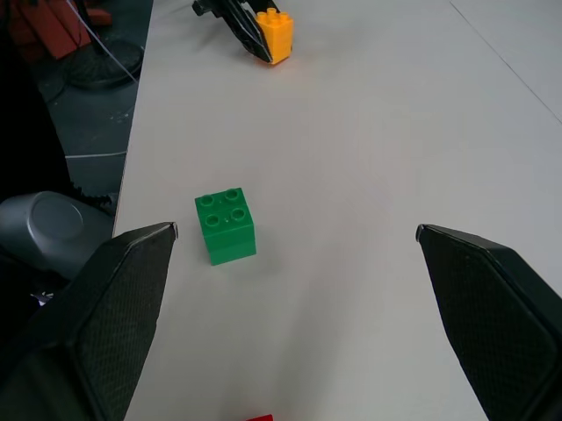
In reality, the green brick at [223, 212] is 2.8 cm wide.
Relative to the camera, the green brick at [223, 212] sits at a depth of 19.5 cm.
